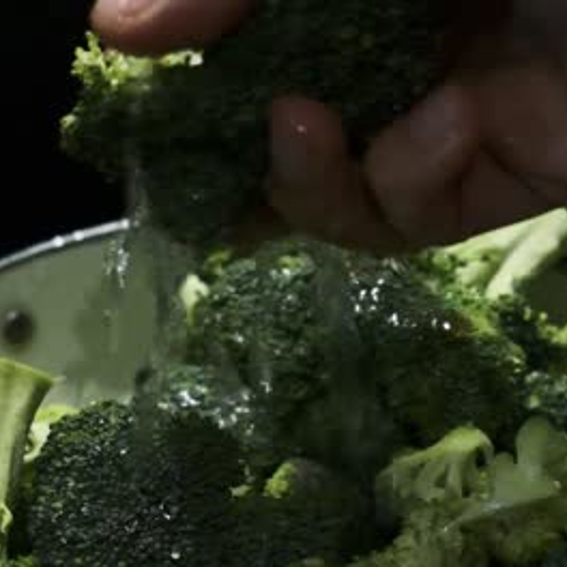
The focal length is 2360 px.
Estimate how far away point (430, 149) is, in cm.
54.9
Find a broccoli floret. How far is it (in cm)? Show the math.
Pixel: (293, 353)
Edge pixels: (224, 252), (370, 475)
Span in the image = sqrt((370 - 224)**2 + (475 - 252)**2) = 267 px
Real span ~ 6.9 cm
Distance from the camera = focal length * real span / span in the image = 2360 * 6.9 / 267 = 61.0 cm
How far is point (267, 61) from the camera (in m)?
0.521
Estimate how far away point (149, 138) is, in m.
0.531
